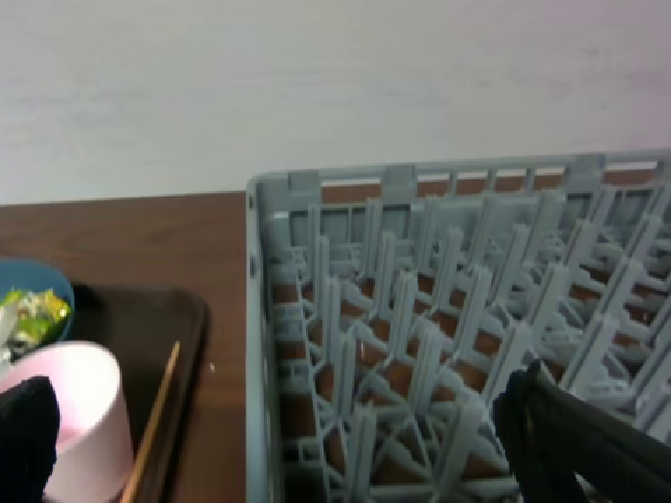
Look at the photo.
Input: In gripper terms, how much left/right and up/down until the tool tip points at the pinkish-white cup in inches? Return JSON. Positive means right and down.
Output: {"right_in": -3.7, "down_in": 5.2}
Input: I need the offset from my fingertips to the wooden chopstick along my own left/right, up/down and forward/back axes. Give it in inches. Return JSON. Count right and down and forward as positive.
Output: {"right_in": -3.4, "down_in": 7.2, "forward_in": 5.2}
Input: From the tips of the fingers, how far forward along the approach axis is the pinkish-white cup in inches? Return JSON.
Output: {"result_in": 4.1}
